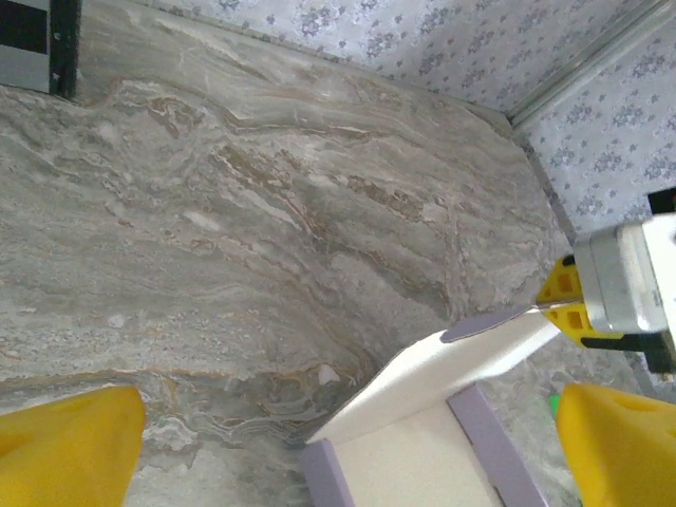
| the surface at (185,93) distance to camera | 42.6 centimetres. |
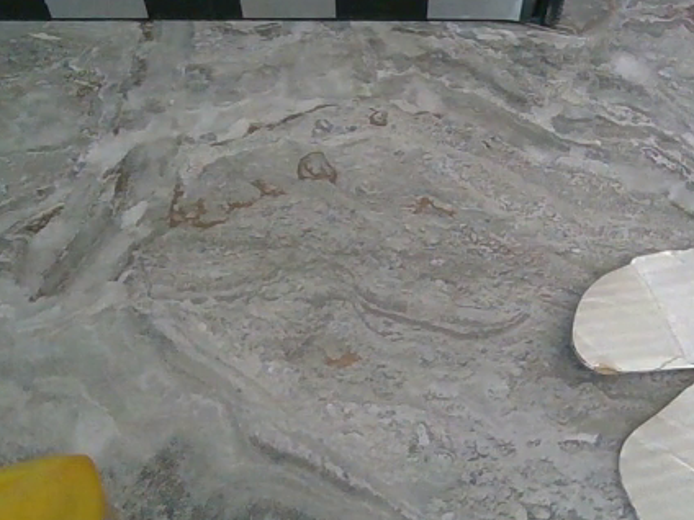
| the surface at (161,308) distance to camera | 19.2 centimetres. |
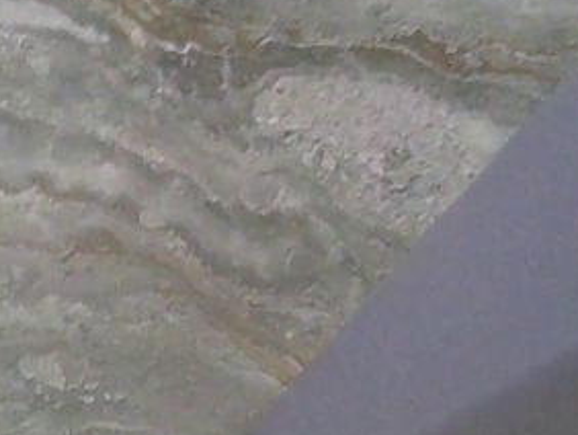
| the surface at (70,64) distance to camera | 21.2 centimetres. |
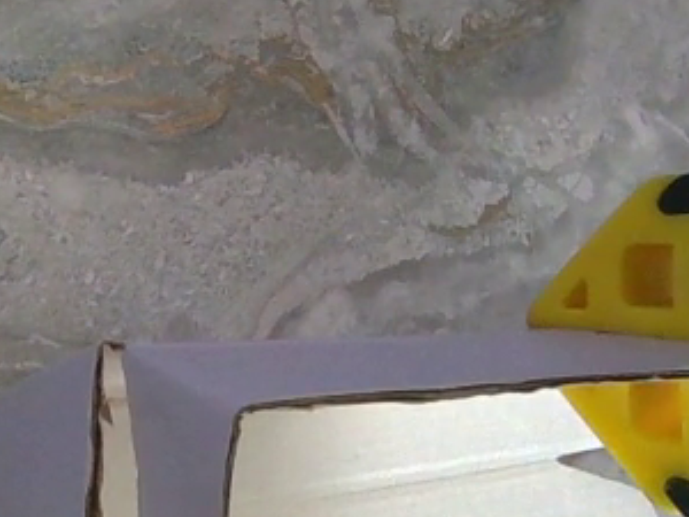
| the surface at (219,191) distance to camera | 28.8 centimetres. |
